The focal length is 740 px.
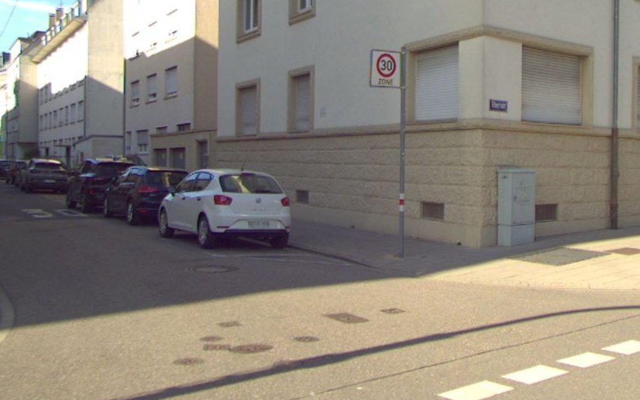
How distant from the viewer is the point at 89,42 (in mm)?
56879

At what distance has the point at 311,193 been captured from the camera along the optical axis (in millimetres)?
19066

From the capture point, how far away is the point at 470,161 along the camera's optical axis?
44.0 ft

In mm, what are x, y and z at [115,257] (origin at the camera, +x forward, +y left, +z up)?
(12007, 3278, -872)

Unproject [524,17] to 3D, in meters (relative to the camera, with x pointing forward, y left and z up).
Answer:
(13.71, -3.84, 3.31)

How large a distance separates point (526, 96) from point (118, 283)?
852 cm

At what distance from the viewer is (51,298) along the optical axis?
28.7 ft

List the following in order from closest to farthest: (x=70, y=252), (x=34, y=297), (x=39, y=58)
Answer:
(x=34, y=297) → (x=70, y=252) → (x=39, y=58)

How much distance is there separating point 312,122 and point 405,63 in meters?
4.29

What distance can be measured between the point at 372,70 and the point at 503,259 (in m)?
3.58

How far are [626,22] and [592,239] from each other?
541 cm

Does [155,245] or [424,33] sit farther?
[424,33]

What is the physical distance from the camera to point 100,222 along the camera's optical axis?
1836cm

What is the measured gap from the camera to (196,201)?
13884mm

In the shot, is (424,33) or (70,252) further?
(424,33)

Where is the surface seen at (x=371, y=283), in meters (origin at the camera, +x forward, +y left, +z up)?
(9.68, -0.68, -1.04)

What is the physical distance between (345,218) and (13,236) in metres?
7.29

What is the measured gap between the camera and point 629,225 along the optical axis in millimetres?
15945

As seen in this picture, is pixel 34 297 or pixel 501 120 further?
pixel 501 120

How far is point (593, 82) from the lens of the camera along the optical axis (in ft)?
49.8

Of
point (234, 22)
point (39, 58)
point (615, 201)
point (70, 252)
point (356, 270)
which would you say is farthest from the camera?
point (39, 58)

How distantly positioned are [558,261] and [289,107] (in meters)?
10.4

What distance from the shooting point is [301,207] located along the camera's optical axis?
1964 cm
